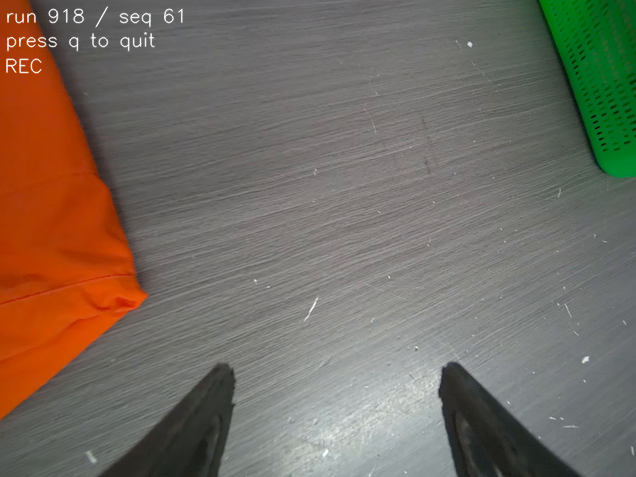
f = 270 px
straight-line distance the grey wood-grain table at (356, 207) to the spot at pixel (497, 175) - 18.5 centimetres
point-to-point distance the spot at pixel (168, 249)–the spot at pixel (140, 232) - 2.5 centimetres
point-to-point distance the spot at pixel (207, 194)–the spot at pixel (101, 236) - 8.0 centimetres
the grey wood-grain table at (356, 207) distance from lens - 26.9 centimetres
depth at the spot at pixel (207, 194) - 24.5 centimetres
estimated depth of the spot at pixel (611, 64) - 28.5 centimetres
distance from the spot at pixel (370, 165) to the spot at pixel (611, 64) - 31.2 centimetres
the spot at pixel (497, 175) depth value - 30.6 centimetres
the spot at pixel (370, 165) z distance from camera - 27.7 centimetres
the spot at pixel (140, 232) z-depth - 23.3 centimetres
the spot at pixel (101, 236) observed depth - 21.1 centimetres
